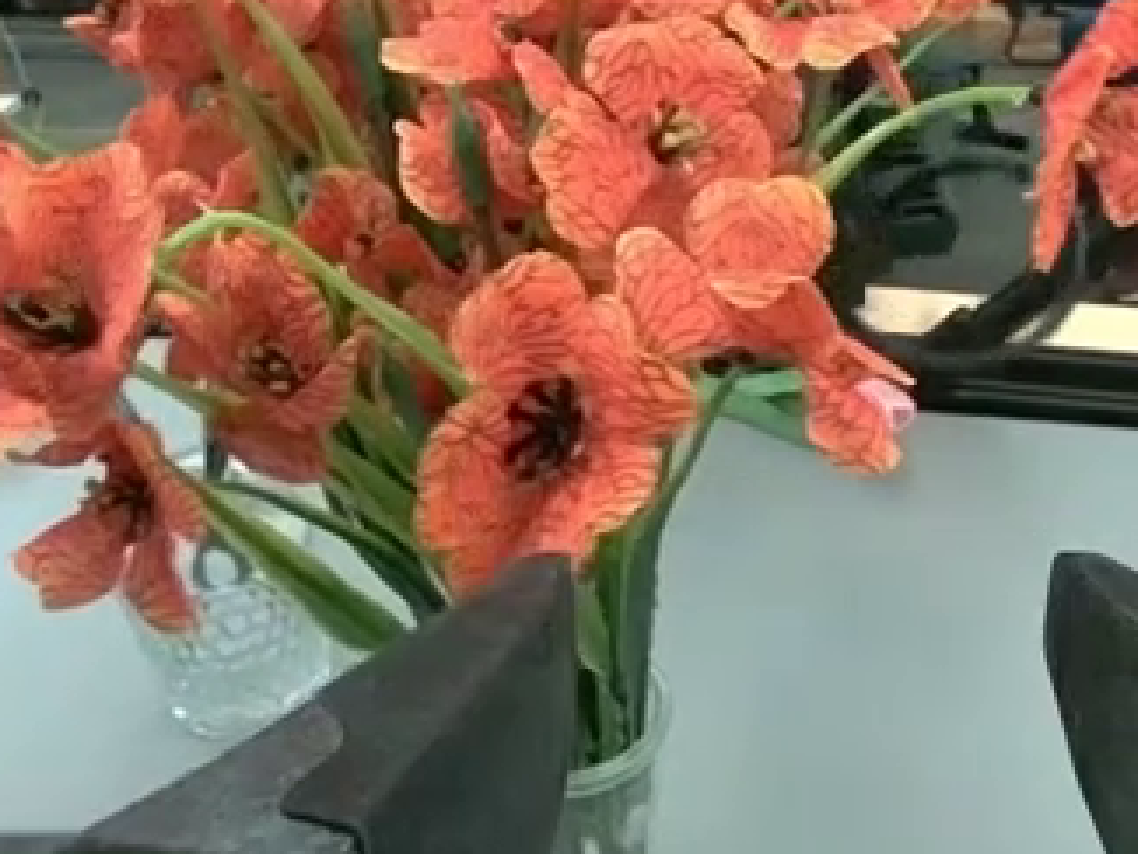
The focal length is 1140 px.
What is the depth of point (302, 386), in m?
0.151
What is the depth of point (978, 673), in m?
0.465
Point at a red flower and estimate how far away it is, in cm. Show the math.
Position in the image: (544, 453)
Endpoints: (422, 535), (632, 324)
Size in the image = √((632 - 422)² + (535 - 324)²) = 298 px
Real size ≈ 3.1 cm
Depth = focal length × real size / size in the image = 1140 × 3.1 / 298 = 11.9 cm
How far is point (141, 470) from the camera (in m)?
0.148
